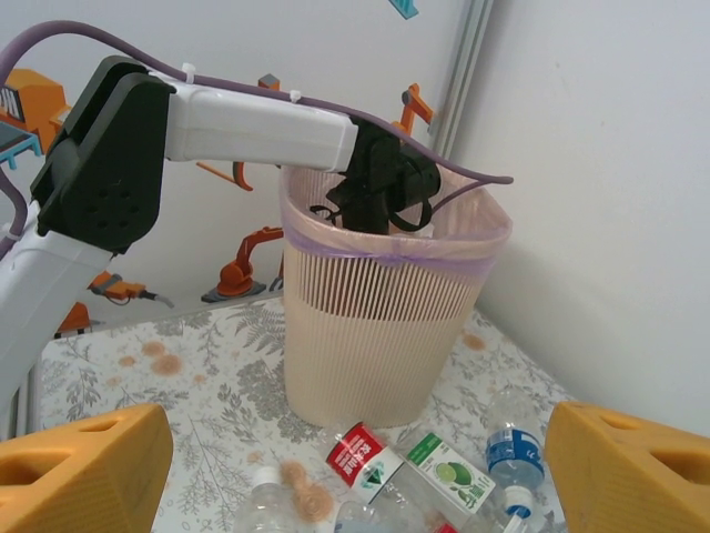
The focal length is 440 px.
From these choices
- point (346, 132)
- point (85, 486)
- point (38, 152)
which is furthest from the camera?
point (38, 152)

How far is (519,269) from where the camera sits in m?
0.82

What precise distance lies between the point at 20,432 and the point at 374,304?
43.9cm

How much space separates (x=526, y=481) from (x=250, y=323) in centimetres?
45.5

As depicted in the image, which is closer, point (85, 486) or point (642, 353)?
point (85, 486)

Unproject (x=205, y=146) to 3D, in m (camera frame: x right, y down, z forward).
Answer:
(-0.115, -0.091, 0.333)

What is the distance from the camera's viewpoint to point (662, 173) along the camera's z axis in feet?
1.93

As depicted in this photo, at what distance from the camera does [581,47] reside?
0.66 meters

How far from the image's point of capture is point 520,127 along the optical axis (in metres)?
0.78

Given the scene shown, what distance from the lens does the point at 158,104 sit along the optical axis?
286 millimetres

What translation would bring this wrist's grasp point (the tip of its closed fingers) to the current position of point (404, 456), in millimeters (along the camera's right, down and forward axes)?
(56, 190, 417)

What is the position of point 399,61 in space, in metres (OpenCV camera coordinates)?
(0.075, -0.349, 0.745)

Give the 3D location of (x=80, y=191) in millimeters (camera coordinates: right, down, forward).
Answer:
(-182, -49, 286)

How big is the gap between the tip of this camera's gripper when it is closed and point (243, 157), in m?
0.31

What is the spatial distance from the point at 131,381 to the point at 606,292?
2.321 feet

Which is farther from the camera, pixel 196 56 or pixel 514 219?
pixel 514 219

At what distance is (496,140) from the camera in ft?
2.72

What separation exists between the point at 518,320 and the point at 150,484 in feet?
2.71

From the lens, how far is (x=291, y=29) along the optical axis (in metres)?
0.63

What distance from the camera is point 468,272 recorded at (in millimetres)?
441

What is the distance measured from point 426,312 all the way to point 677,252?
1.273ft

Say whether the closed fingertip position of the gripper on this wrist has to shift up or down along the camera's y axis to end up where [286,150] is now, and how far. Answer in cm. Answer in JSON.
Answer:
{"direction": "up", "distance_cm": 13.3}

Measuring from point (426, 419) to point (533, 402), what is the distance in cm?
18.3

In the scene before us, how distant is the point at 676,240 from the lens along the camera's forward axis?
0.58 m

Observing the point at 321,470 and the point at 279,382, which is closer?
the point at 321,470

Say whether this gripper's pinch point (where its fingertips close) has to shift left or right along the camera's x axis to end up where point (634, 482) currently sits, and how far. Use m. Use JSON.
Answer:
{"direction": "right", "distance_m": 0.042}

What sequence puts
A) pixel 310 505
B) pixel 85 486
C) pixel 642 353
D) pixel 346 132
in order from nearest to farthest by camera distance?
pixel 85 486, pixel 346 132, pixel 310 505, pixel 642 353
